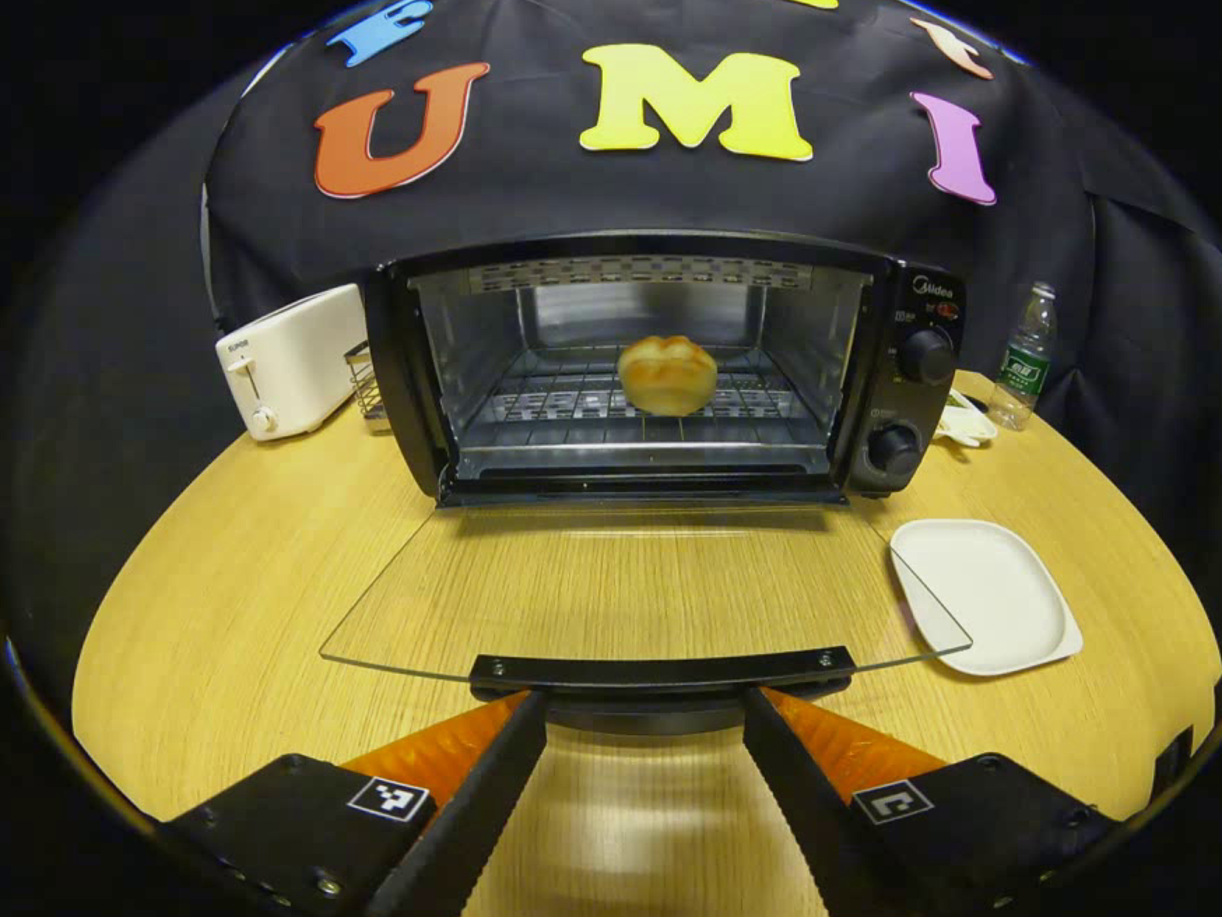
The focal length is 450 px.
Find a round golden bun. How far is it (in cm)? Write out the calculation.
Location: (663, 365)
Edge pixels: (618, 376), (715, 376)
Size in pixels = 715 - 618 = 97 px
True size: about 6.2 cm
Distance from the camera = focal length * true size / size in pixels = 450 * 6.2 / 97 = 28.8 cm
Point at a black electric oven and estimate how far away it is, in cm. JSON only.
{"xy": [824, 323], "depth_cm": 24.4}
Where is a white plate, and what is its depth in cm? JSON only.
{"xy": [973, 575], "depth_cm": 23.3}
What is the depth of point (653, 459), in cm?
27.4
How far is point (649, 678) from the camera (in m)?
0.14
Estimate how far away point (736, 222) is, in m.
0.48
